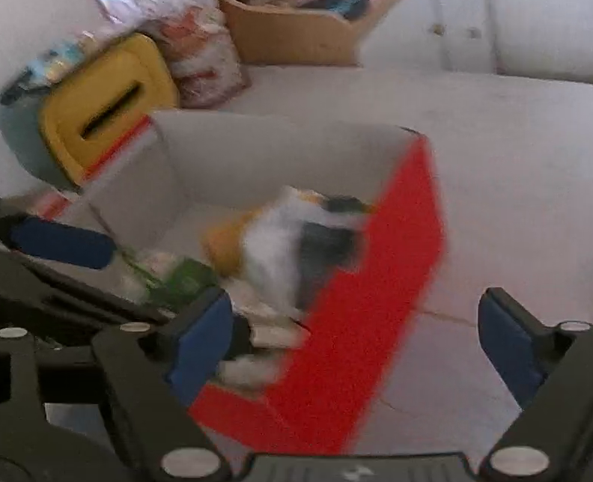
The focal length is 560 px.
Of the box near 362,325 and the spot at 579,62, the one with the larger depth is the spot at 579,62.
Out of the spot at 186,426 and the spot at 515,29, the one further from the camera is the spot at 515,29.
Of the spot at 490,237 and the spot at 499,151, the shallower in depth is the spot at 490,237.
